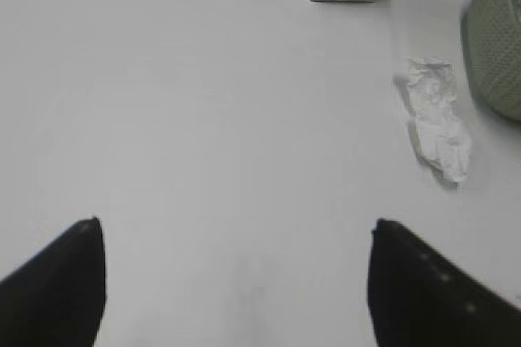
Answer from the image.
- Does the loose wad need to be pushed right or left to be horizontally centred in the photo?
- left
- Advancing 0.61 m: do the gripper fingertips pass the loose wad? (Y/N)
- Y
